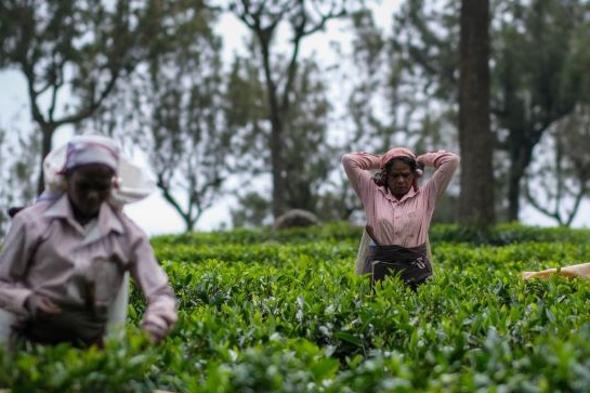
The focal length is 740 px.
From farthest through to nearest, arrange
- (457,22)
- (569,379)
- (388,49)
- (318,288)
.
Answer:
(388,49), (457,22), (318,288), (569,379)

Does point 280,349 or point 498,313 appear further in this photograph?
point 498,313

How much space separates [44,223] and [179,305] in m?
2.33

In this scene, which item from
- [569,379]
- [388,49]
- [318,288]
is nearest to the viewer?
[569,379]

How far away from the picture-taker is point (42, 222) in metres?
3.62

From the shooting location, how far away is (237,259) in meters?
9.90

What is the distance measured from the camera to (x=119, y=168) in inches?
152

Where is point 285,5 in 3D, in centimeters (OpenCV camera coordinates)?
(-27, -566, 2259)

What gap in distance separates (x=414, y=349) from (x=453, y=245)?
25.0 ft

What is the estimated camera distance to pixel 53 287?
140 inches

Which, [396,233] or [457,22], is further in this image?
[457,22]

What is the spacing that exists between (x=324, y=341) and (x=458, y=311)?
90 cm

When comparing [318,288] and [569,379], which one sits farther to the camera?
[318,288]

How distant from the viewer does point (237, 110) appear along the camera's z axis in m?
35.8

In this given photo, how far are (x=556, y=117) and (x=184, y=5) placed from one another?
46.0 ft

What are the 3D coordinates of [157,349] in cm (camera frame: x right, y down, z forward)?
(-72, 81, 393)

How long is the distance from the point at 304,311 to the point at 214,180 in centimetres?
3163

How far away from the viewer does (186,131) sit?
36.1 meters

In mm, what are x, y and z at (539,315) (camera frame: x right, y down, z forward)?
(1562, 759, 4648)

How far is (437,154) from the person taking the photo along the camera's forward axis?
636 centimetres

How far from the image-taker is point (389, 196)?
244 inches

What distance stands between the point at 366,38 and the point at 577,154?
1213 cm

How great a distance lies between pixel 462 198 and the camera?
1438cm
